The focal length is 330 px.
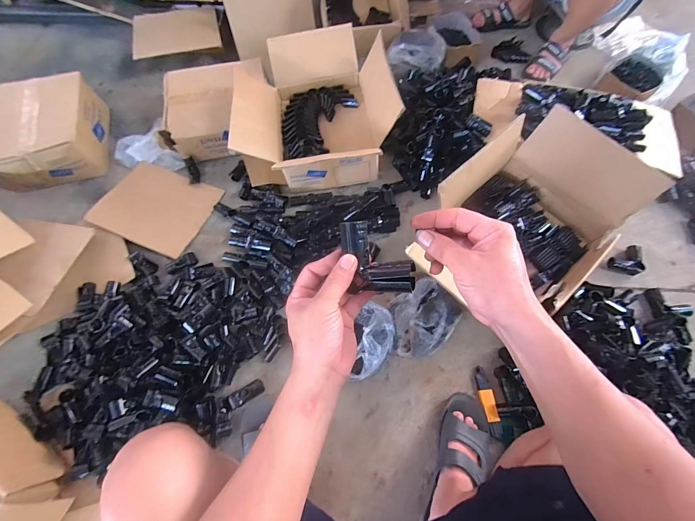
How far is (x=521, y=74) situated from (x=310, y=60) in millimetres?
842

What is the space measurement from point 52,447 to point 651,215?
164.5cm

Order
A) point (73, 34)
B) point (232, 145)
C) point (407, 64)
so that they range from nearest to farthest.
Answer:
point (232, 145) < point (407, 64) < point (73, 34)

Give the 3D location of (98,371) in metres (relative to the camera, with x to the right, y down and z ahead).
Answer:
(-0.552, 0.246, 0.723)

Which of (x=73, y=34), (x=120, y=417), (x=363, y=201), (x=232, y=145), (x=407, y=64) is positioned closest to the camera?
(x=120, y=417)

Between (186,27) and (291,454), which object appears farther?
(186,27)

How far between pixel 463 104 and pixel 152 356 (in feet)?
3.692

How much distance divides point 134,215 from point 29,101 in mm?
525

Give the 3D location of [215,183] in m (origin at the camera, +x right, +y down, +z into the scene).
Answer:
(-0.417, -0.243, 1.033)

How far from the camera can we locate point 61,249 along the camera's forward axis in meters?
0.860

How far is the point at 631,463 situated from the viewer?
263mm

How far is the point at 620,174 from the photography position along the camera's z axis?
740mm

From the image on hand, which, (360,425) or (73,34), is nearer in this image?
(360,425)

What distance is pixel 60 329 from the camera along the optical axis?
0.803m

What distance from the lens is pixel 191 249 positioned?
3.031ft

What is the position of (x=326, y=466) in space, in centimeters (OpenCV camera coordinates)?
(-4.7, 45.1, 71.6)

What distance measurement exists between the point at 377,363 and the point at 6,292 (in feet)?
2.837

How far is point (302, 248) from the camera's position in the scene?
0.886 meters

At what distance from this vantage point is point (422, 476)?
0.708 metres

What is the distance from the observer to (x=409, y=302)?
832mm

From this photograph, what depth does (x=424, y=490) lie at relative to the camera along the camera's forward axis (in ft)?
2.293

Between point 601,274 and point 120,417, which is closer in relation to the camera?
point 120,417

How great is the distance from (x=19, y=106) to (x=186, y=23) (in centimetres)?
62.2
